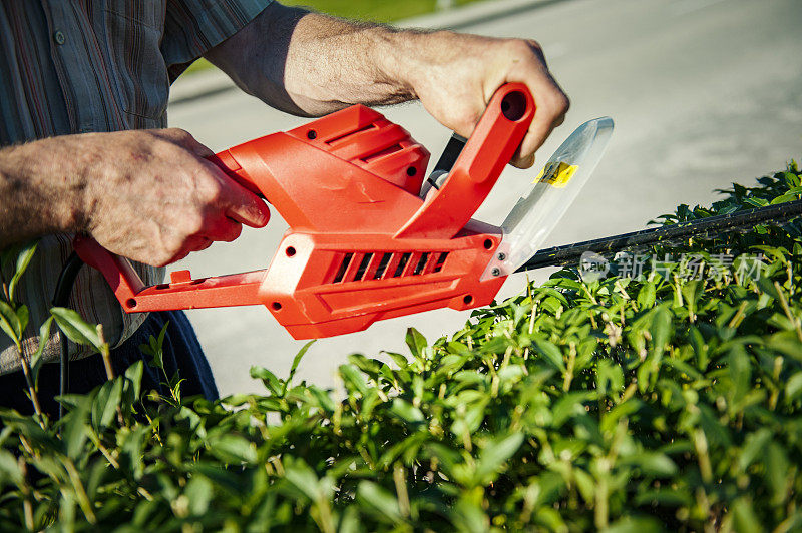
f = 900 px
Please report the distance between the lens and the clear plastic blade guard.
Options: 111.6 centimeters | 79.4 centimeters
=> 79.4 centimeters
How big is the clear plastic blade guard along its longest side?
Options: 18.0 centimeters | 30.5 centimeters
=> 18.0 centimeters
